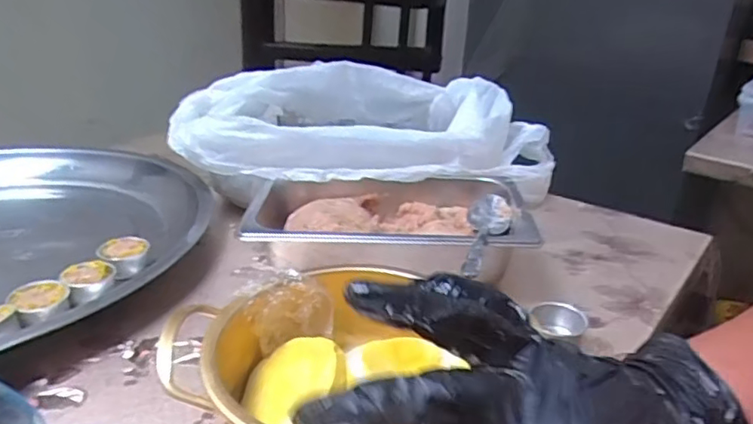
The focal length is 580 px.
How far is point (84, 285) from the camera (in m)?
0.487
